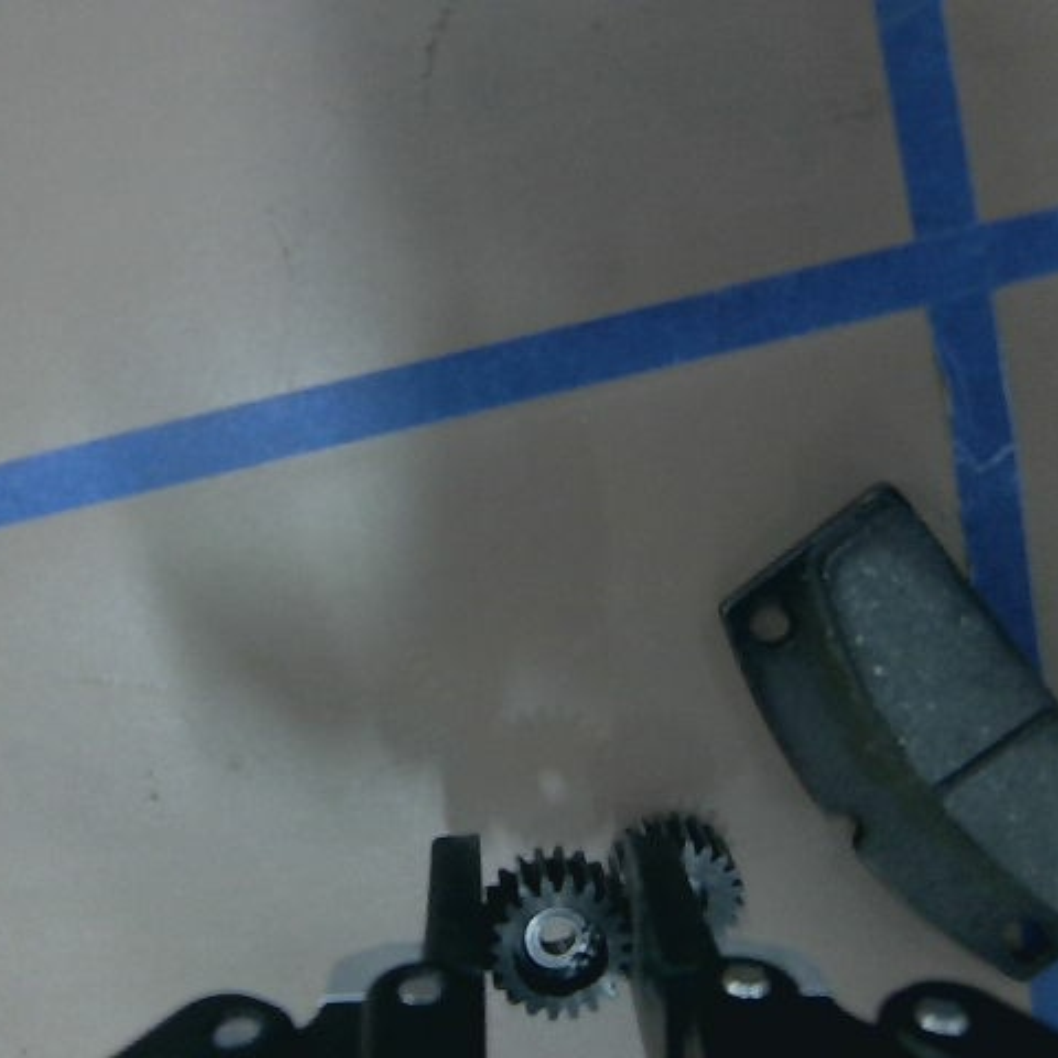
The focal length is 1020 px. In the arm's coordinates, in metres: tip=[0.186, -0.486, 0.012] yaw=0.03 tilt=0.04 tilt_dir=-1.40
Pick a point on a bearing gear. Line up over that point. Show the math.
Bearing gear: at (558, 915)
Where the gripper would land: (552, 899)
Offset right in the picture ≈ 0.000 m
Offset up in the picture ≈ 0.002 m
Picture right, in the arm's axes = (cos(yaw), sin(yaw)) = (cos(0.03), sin(0.03)) = (1.000, 0.030)
Picture up, in the arm's axes = (-sin(yaw), cos(yaw)) = (-0.030, 1.000)
Move = offset right × picture right + offset up × picture up = 0.000 × (1.000, 0.030) + 0.002 × (-0.030, 1.000) = (0.000, 0.002) m
Goal = tip + move = (0.186, -0.486) + (0.000, 0.002) = (0.186, -0.484) m
Length of the move = √(0.000² + 0.002²) = 0.002 m
Lined up before the move (within 0.02 m)? 0.002 < 0.02, so yes
